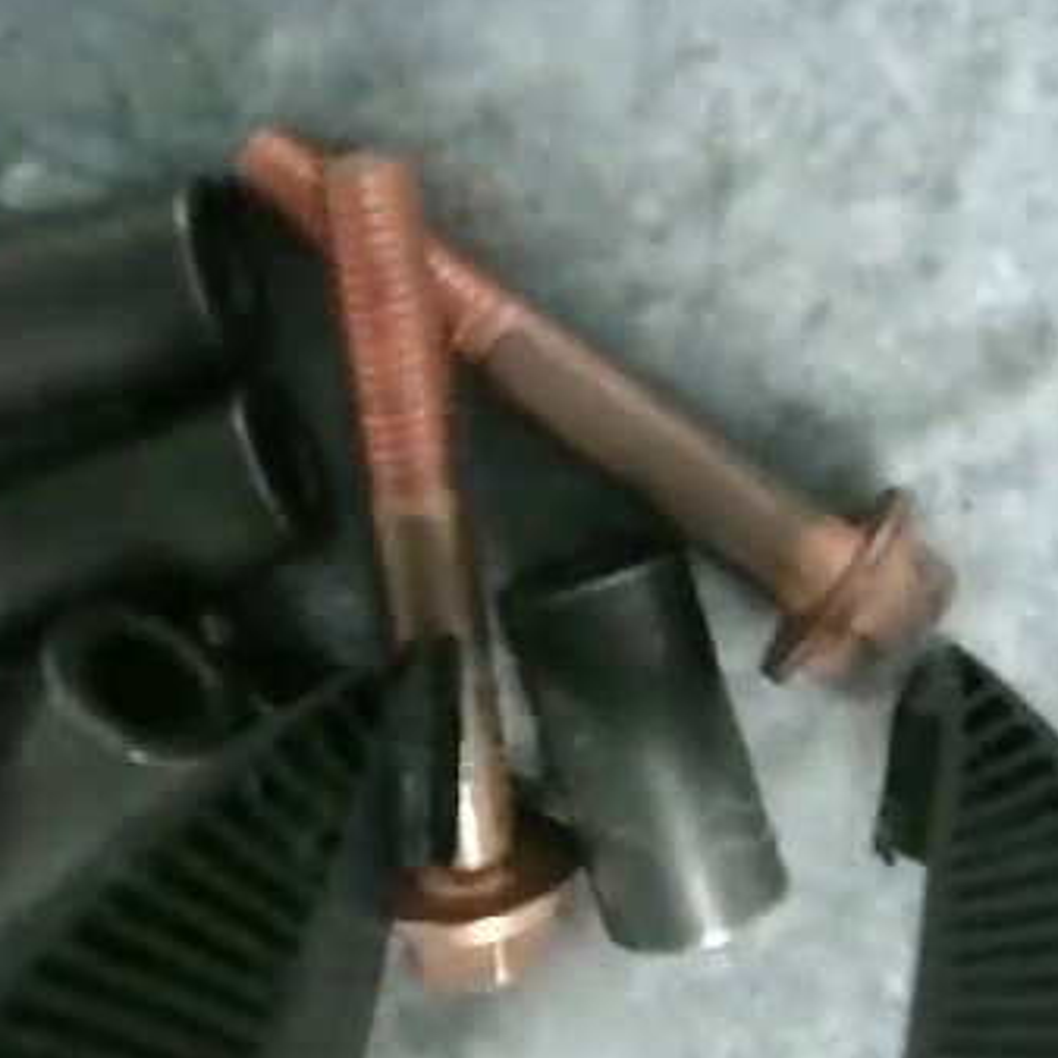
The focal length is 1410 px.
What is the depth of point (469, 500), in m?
0.13
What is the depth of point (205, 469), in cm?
12.2
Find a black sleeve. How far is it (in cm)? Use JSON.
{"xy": [645, 742], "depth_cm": 12.4}
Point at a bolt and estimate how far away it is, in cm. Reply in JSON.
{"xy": [409, 507], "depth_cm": 12.6}
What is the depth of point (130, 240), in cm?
12.2
